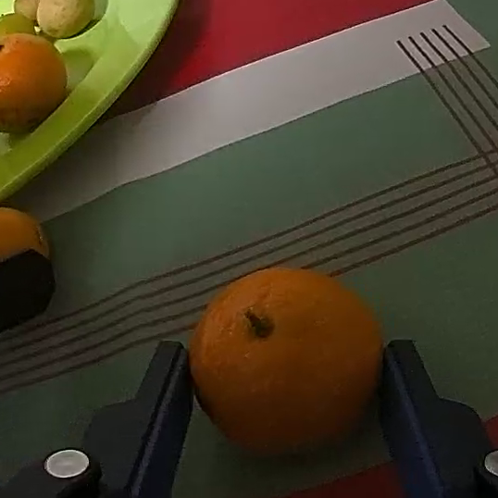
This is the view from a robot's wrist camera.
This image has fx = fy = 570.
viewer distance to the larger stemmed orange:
10.1 cm.
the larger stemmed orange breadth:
3.8 cm.
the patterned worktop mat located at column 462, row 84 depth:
17.6 cm.
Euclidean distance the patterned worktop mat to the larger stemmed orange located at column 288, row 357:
11.5 cm.
